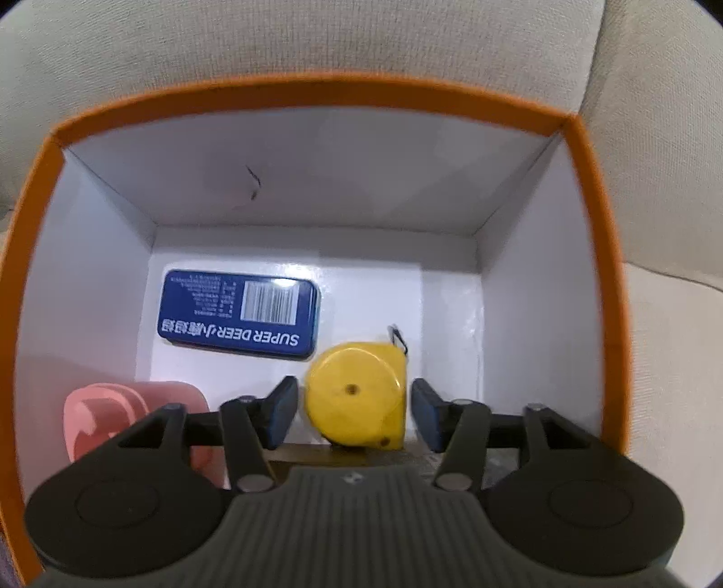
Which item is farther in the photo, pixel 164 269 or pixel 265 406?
pixel 164 269

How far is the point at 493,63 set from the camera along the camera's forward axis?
13.2cm

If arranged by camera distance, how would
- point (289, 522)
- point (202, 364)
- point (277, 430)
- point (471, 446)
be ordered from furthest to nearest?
point (202, 364), point (277, 430), point (471, 446), point (289, 522)

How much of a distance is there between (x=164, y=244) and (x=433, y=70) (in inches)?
7.61

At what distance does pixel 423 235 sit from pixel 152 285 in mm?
175

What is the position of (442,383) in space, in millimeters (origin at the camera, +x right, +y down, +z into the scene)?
(44, 44, 185)

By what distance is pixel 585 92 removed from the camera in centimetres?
13.5

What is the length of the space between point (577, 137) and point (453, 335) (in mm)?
127

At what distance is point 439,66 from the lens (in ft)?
0.456

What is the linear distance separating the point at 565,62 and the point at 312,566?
222 millimetres

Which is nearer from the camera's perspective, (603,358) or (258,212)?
(603,358)

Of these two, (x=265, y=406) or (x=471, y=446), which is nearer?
(x=471, y=446)

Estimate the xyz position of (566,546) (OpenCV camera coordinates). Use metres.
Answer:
(0.032, 0.038, 0.036)

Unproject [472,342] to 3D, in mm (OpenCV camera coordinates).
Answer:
(62, 21, 189)

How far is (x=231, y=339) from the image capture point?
174 millimetres

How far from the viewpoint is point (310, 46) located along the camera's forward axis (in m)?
0.134

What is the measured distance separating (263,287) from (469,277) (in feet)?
0.395

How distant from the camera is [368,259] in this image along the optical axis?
197mm

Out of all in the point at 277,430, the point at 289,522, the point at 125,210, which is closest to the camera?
the point at 289,522

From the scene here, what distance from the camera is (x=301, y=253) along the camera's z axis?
0.642 feet

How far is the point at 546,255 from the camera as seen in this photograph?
0.403 ft

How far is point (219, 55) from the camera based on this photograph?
134 millimetres

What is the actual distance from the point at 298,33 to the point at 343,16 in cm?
2.5
